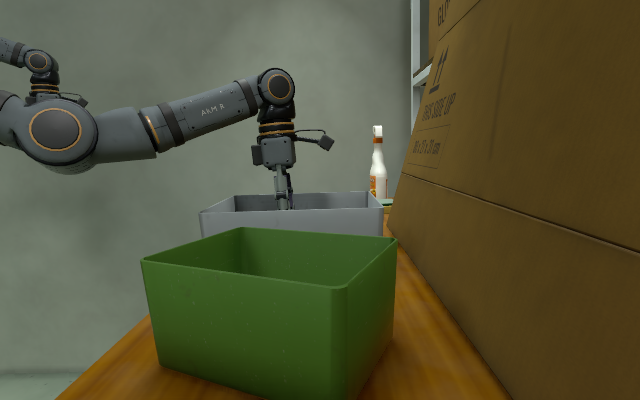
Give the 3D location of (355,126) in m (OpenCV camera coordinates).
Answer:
(0.156, -0.324, 1.657)

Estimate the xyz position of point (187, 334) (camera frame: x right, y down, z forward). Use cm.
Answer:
(-11.3, 11.5, 32.2)

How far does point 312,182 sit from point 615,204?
1.481 m

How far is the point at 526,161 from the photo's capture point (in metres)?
0.350

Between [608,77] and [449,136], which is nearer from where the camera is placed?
[608,77]

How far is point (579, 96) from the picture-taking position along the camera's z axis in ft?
0.971

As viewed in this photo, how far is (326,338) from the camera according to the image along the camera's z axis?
259mm

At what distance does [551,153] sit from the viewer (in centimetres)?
31.4

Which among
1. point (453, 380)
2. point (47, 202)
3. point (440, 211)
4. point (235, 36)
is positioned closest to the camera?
point (453, 380)

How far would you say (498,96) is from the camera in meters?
0.450

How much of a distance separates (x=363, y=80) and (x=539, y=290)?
4.815ft

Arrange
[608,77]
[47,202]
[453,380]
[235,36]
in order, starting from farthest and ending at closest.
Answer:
[47,202], [235,36], [453,380], [608,77]

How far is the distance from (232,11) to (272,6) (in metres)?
0.173

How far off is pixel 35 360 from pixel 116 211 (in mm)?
875

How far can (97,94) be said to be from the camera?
1668 mm

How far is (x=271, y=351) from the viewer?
284 mm

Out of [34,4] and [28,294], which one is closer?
[34,4]

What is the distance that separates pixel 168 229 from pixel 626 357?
5.805 feet

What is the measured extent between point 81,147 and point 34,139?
0.051m

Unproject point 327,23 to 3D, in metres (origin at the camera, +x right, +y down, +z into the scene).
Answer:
(0.032, -0.751, 1.602)

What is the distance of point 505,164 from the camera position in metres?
0.389

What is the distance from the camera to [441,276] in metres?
0.485

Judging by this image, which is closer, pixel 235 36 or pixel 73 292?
pixel 235 36
